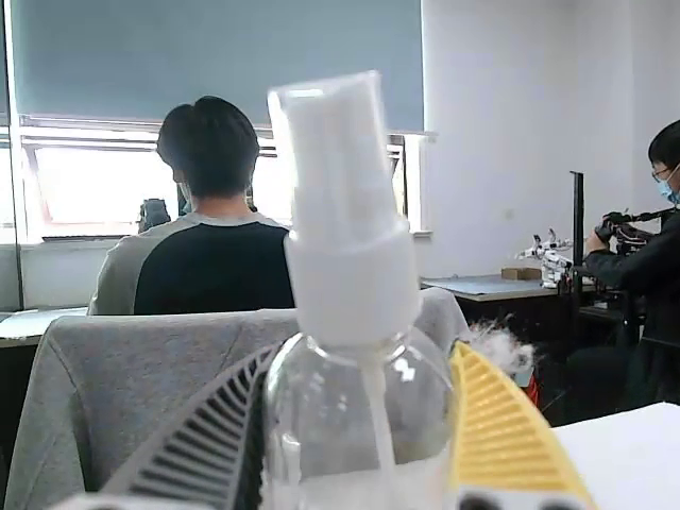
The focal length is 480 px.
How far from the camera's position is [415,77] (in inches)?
97.75

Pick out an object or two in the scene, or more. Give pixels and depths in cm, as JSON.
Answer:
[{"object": "capped bottle", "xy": [351, 415], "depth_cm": 9.3}]

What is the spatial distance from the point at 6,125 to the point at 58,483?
1980 millimetres

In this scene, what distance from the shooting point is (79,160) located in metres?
2.164

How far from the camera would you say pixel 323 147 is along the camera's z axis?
80mm

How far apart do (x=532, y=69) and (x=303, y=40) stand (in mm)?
1393

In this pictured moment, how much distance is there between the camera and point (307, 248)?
87 mm

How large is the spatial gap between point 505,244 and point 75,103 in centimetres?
230.8

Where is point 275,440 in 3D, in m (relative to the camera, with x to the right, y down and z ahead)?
(-0.013, 0.038, 0.098)

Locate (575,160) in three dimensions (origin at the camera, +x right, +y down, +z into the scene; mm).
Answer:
(1412, -576, 2908)

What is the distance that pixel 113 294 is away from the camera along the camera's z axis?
0.830 metres

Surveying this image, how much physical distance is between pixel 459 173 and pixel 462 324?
223.8 cm

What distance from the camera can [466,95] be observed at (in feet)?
8.850

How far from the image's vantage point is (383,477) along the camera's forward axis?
9.4cm

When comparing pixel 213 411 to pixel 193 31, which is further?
pixel 193 31

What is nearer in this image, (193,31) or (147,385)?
(147,385)

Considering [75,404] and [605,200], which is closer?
[75,404]

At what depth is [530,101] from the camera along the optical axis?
9.229 feet
